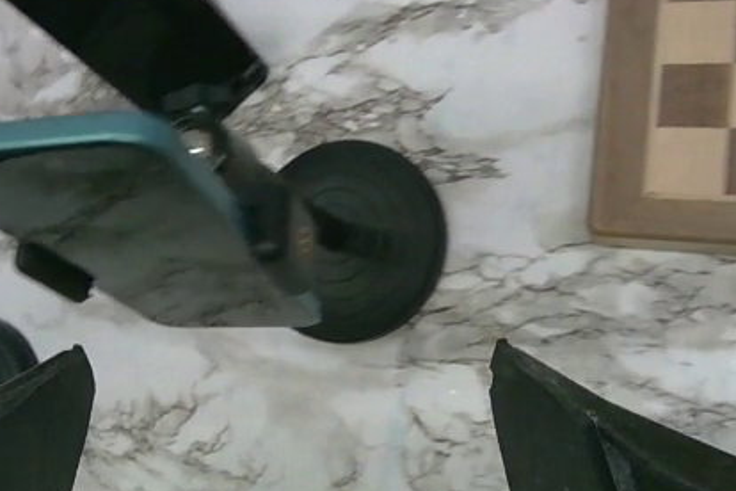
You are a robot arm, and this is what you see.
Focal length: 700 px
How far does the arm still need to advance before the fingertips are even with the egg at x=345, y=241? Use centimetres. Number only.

Not visible

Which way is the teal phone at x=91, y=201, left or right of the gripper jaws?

left

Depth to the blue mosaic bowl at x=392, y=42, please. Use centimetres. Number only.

Not found

